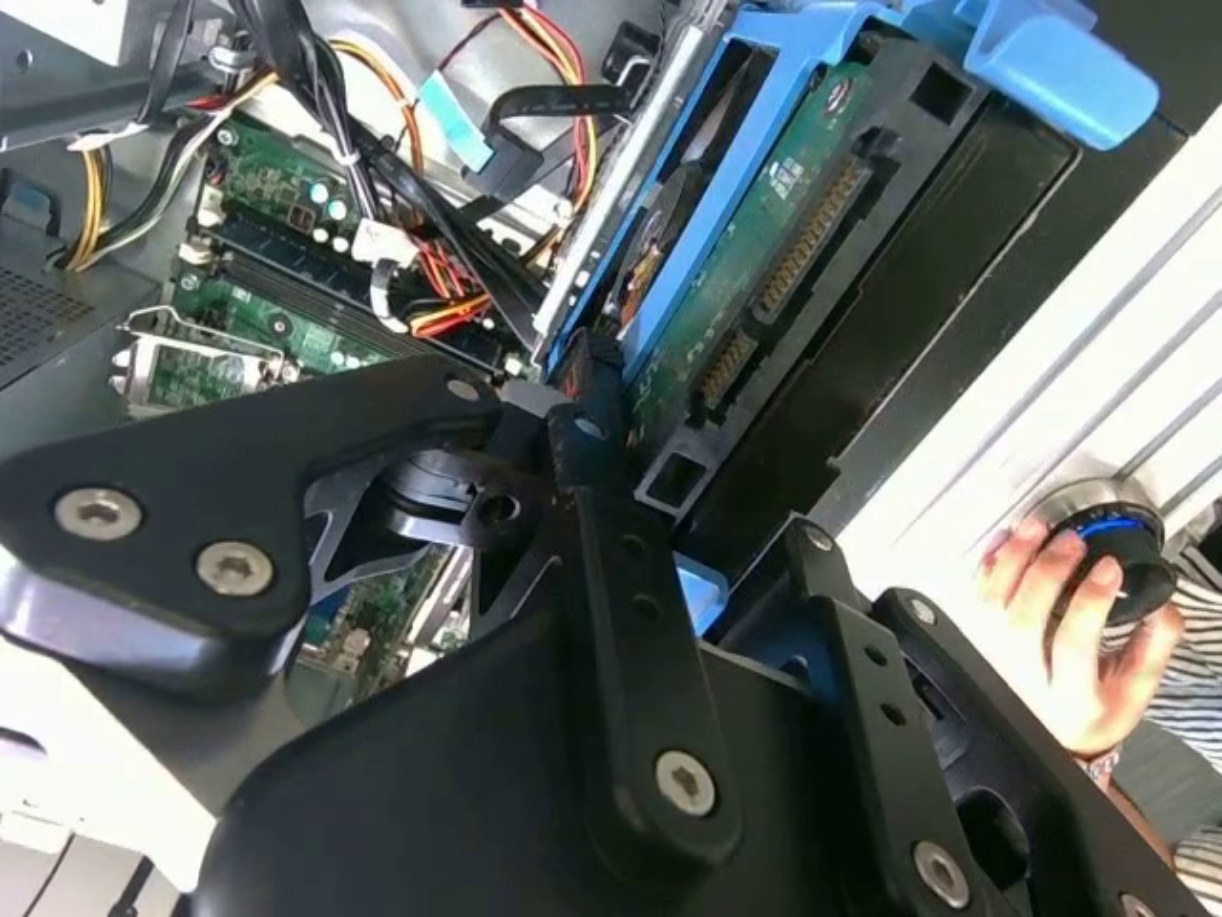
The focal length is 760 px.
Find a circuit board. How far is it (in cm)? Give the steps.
Position in the image: (774, 205)
Edge pixels: (649, 441), (866, 68)
Size in the image = √((866 − 649)² + (441 − 68)²) = 432 px
True size ≈ 6.4 cm
Distance from the camera = focal length × true size ÷ size in the image = 760 × 6.4 ÷ 432 = 11.3 cm
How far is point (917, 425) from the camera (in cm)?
20.1
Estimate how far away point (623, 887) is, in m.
0.059
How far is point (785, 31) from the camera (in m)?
0.135
